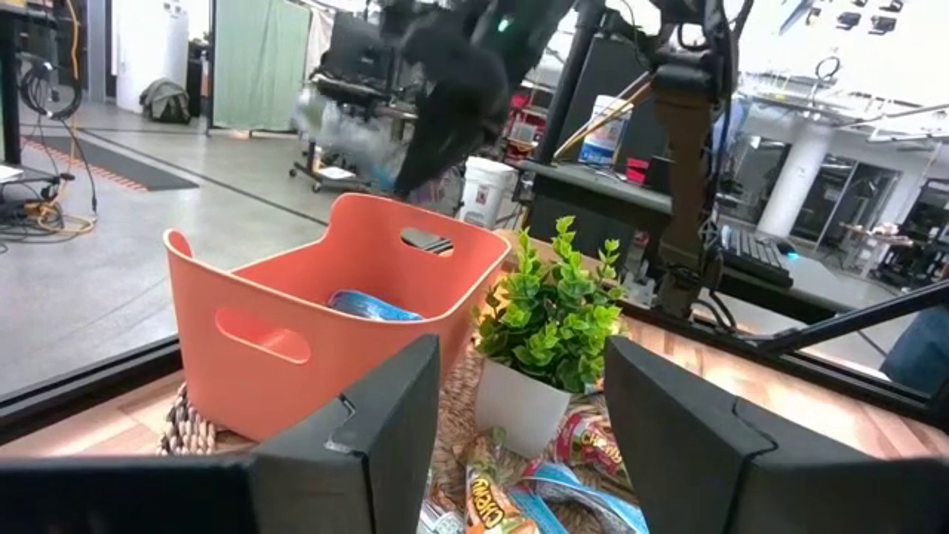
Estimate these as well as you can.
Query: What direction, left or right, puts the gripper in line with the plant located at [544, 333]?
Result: right
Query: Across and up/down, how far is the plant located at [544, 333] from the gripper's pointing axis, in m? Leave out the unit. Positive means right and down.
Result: 0.033, 0.091
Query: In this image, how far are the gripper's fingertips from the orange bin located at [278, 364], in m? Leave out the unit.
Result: 0.228
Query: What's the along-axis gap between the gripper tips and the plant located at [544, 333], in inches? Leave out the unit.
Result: 7.3
